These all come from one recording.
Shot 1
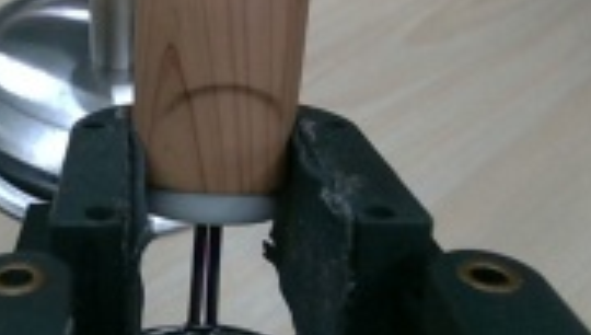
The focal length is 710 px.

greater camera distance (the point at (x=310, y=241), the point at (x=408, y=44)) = the point at (x=408, y=44)
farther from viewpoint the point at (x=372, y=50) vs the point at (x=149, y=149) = the point at (x=372, y=50)
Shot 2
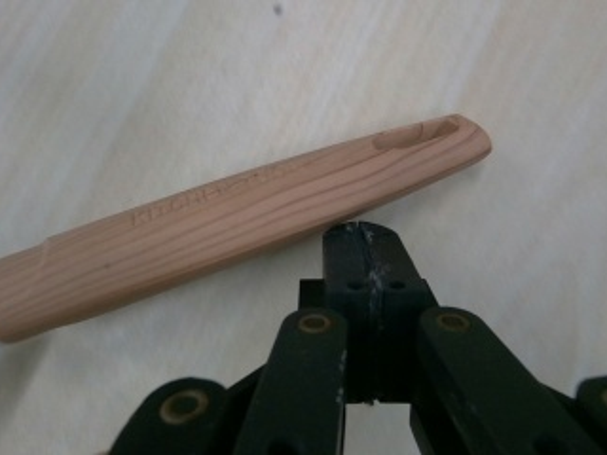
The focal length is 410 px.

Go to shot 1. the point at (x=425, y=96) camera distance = 32.6 cm
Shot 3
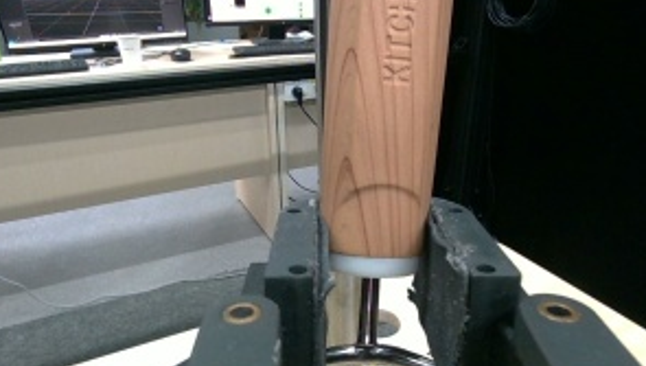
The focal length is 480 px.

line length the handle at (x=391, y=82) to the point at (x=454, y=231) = 3.2 cm
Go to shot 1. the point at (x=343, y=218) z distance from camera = 8.2 cm
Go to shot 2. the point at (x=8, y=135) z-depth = 11.9 cm
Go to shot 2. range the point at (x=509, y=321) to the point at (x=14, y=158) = 15.1 cm
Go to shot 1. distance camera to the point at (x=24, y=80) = 27.5 cm
